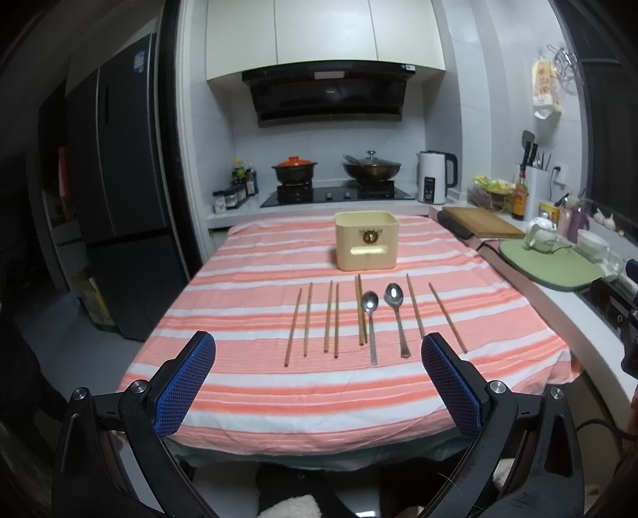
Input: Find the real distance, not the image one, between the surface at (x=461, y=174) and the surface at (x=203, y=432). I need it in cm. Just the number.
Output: 135.6
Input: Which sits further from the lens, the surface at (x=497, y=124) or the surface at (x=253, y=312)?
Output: surface at (x=497, y=124)
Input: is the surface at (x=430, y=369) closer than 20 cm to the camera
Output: yes
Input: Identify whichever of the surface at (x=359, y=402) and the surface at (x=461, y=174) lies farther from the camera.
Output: surface at (x=461, y=174)
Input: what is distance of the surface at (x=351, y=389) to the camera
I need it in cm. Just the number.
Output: 31.7
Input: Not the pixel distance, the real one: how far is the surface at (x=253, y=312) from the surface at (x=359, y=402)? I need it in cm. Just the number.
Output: 30.1
